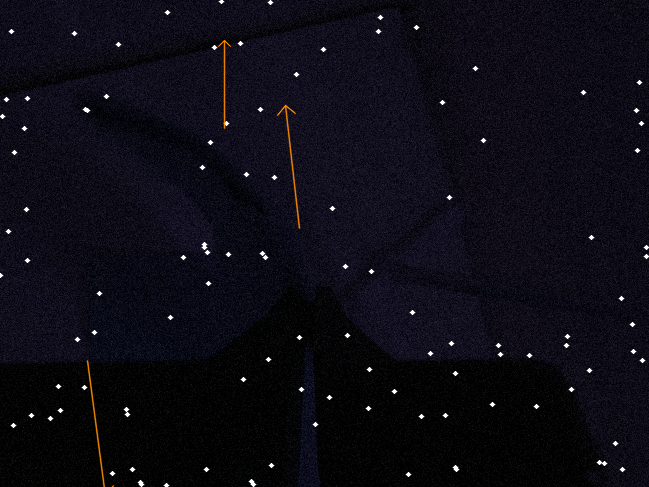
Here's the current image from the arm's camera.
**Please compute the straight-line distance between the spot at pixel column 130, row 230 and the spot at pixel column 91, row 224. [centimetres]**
3.3 centimetres

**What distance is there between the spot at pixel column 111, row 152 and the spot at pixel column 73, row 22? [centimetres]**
11.4 centimetres

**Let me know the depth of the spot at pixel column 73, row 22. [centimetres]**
34.7 centimetres

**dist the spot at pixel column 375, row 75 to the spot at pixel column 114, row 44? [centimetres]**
34.3 centimetres

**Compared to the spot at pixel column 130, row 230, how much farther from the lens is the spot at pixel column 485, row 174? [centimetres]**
27.3 centimetres

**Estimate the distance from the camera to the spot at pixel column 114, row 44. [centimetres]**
36.7 centimetres

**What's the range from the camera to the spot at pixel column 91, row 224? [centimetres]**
36.2 centimetres

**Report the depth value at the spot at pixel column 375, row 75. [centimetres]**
57.0 centimetres

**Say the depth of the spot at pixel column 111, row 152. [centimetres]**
37.0 centimetres

